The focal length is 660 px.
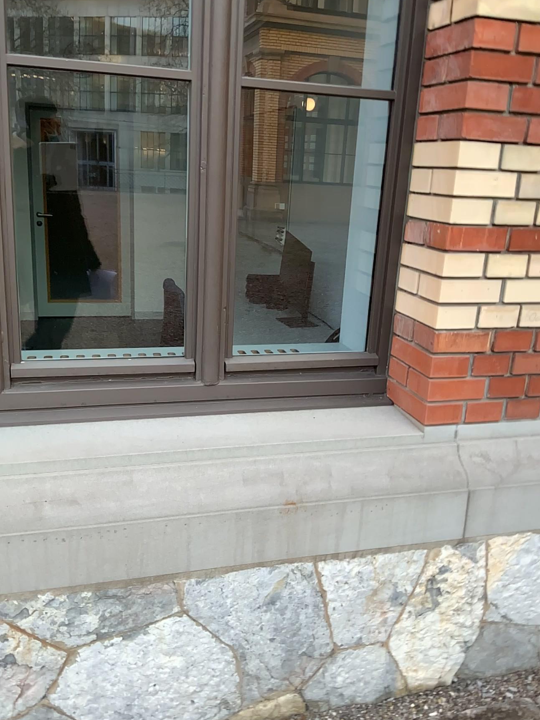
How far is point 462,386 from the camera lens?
187 centimetres

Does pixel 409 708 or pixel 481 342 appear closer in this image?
pixel 481 342

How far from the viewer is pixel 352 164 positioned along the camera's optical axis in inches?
133

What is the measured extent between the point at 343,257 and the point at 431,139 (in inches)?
68.4

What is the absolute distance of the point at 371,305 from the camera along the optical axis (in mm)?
2048

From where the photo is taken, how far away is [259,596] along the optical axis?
1767 millimetres

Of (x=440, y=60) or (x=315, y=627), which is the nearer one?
(x=440, y=60)

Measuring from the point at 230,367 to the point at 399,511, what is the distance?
0.62 meters

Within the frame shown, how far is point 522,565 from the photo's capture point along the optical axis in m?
2.00

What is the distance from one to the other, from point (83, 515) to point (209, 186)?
35.1 inches

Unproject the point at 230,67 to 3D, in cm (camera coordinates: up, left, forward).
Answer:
(75, 10, 168)

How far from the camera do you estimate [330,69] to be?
3.85 m

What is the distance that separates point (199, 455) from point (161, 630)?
1.50 feet

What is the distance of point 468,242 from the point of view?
1765mm

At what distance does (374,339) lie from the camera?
207cm

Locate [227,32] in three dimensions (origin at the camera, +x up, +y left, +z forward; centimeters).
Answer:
(82, 11, 164)

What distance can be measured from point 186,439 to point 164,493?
0.15 m

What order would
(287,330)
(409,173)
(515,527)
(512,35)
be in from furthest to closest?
(287,330) → (515,527) → (409,173) → (512,35)

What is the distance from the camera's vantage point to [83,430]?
168 cm

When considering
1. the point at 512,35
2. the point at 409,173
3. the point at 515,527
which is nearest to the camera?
the point at 512,35

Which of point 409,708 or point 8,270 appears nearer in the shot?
point 8,270

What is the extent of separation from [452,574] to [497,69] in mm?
1386

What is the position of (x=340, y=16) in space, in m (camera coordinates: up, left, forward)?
(1.92, -0.39, 3.64)
